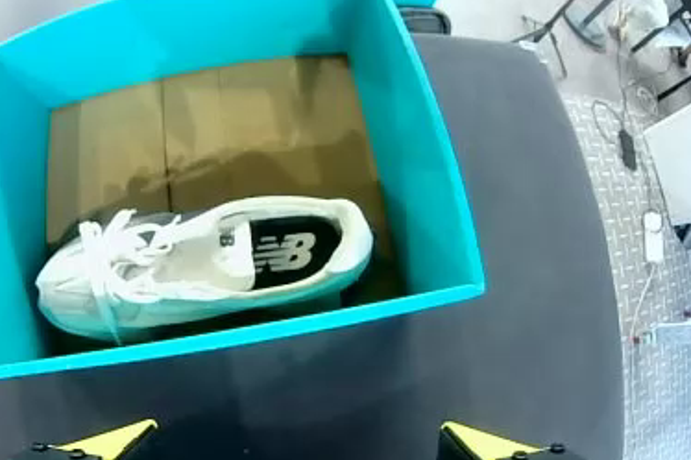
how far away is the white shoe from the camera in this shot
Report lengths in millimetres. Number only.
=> 261
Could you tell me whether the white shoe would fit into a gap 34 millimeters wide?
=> no
